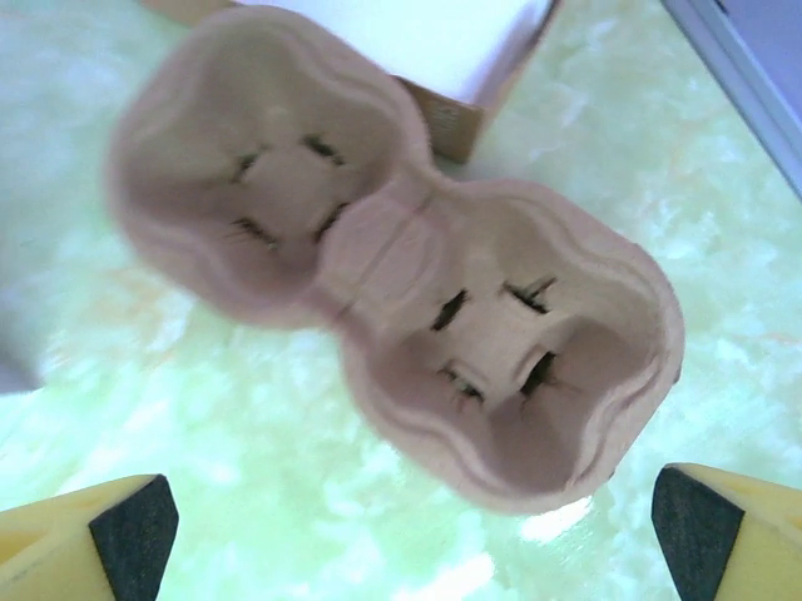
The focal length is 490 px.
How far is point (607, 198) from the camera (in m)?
0.251
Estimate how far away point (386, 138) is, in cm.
18.0
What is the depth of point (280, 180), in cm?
21.2
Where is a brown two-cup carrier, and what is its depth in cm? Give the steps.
Location: (401, 263)
Opposite edges: (144, 90), (640, 433)
Apparent size = √((640 − 144)² + (433 − 90)²) = 603 px
Actual size ≈ 21.1 cm
Distance from the camera = focal length × actual size ÷ apparent size = 490 × 21.1 ÷ 603 = 17.1 cm
